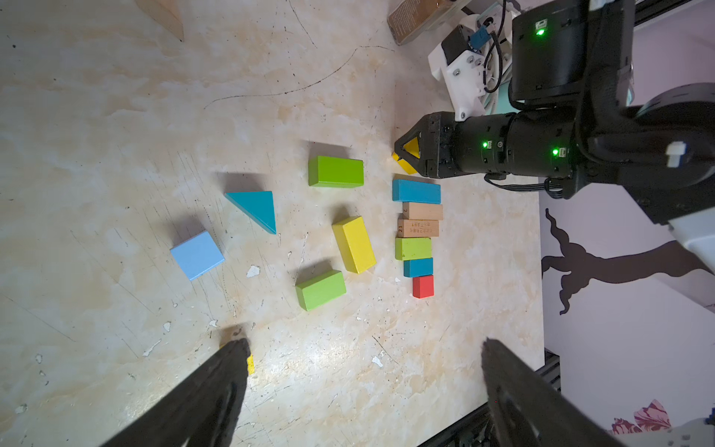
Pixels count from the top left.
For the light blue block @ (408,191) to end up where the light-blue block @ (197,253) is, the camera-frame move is 20.8 cm to the left, 6.3 cm down and 15.5 cm back.
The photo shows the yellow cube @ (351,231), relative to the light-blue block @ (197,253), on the right.
